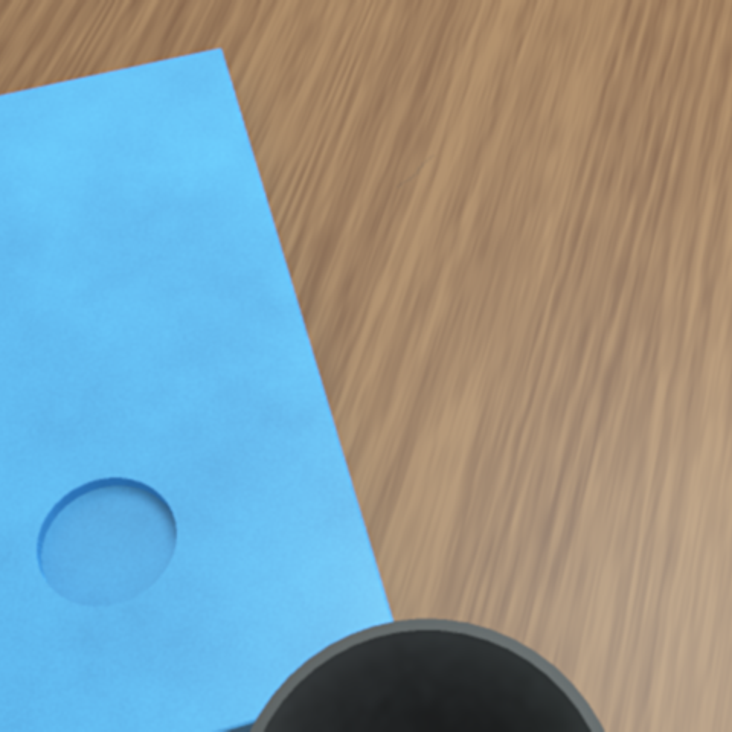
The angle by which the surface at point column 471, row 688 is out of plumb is 2°.
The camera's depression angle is 59°.
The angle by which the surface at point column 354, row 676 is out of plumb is 1°.
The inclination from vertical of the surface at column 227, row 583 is 90°.
